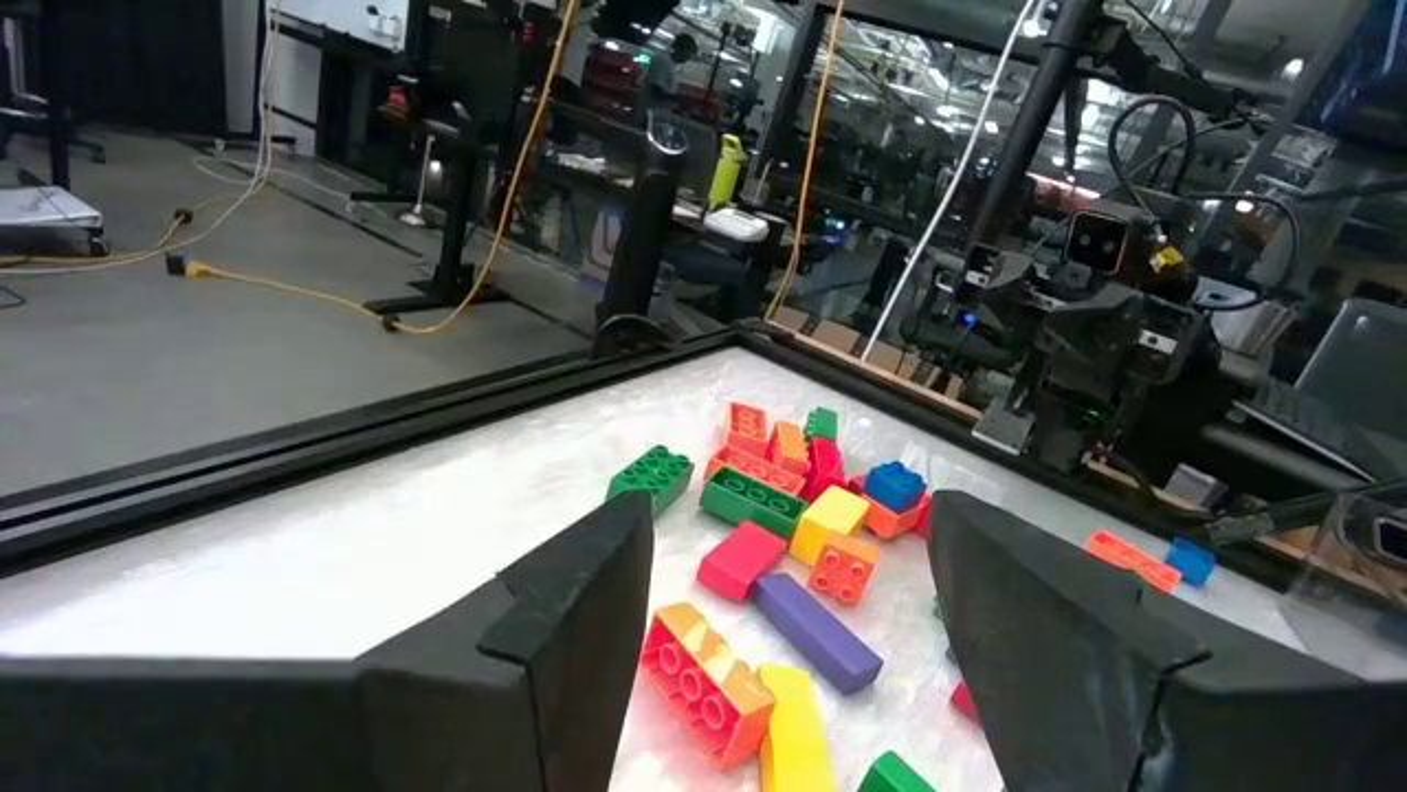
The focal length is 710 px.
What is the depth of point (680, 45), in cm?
232.3
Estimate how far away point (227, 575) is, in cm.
30.5
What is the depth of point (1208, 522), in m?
0.672
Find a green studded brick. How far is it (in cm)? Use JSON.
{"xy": [823, 419], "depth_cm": 58.7}
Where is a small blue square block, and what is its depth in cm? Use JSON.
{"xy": [895, 485], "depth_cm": 50.5}
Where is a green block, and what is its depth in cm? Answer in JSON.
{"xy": [739, 498], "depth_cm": 45.7}
